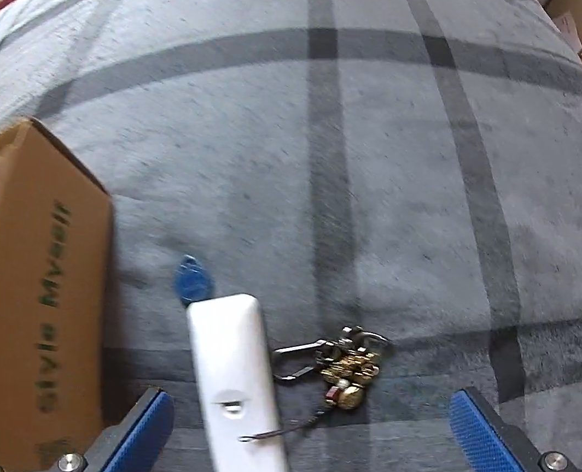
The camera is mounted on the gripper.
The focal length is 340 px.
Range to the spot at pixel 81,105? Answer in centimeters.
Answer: roughly 29.4 centimeters
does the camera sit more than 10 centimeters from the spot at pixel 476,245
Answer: yes
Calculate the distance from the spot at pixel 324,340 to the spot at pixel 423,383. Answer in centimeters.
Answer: roughly 7.0 centimeters
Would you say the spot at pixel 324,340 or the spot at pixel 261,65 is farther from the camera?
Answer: the spot at pixel 261,65
